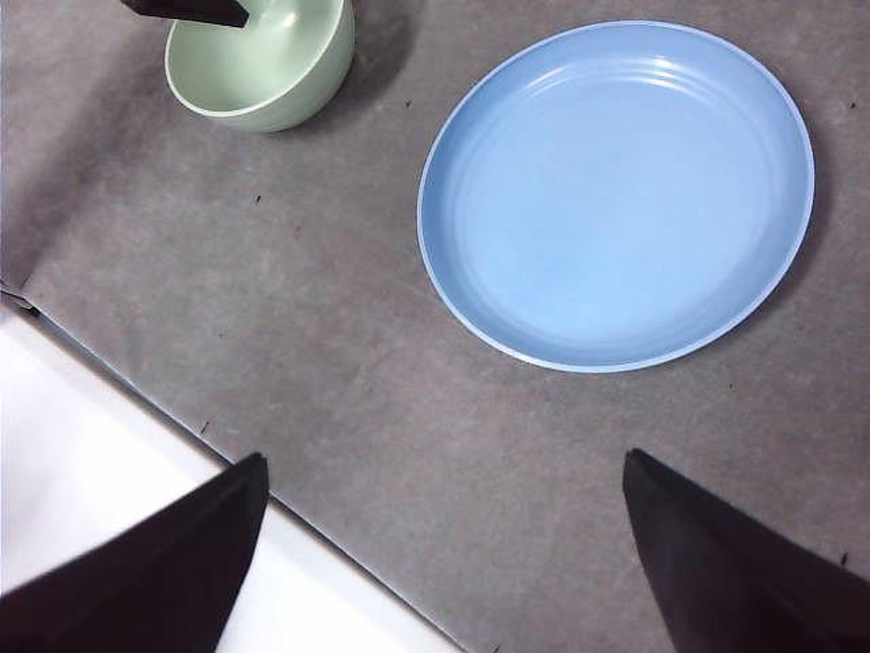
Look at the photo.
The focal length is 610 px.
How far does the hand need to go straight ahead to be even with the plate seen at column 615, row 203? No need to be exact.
23 centimetres
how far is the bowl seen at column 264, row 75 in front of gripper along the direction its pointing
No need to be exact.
39 centimetres
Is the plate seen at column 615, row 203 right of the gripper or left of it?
Right
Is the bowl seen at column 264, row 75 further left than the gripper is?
Yes
